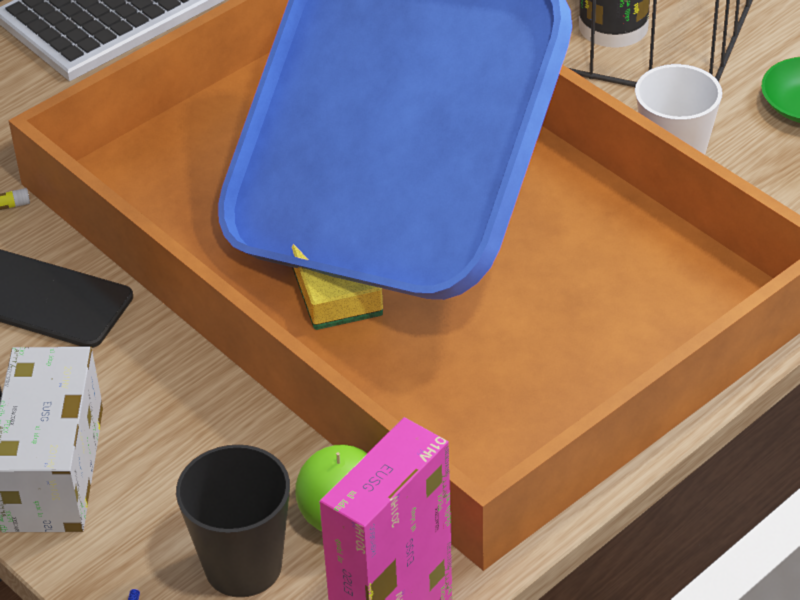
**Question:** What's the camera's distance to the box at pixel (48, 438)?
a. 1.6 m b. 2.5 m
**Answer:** a. 1.6 m

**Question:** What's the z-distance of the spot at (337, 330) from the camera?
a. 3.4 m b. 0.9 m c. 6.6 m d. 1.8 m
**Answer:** d. 1.8 m

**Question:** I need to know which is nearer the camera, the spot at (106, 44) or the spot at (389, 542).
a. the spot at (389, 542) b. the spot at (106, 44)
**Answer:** a. the spot at (389, 542)

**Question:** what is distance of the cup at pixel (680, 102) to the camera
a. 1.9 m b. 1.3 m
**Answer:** a. 1.9 m

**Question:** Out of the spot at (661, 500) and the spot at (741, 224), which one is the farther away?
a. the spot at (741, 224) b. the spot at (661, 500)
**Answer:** b. the spot at (661, 500)

